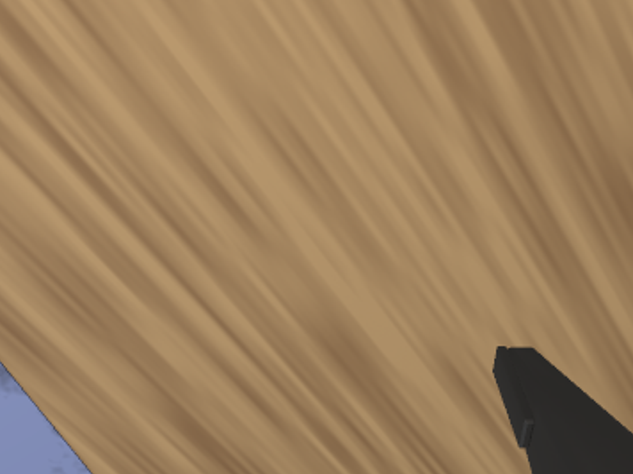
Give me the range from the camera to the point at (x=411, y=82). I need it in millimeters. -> about 152 mm
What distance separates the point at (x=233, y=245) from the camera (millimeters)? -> about 169 mm
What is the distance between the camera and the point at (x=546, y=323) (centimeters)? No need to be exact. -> about 19 cm
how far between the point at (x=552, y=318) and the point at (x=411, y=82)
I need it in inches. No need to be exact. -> about 3 in
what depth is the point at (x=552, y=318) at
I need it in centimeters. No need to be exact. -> about 18 cm
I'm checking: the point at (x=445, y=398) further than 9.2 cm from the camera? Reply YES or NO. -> YES
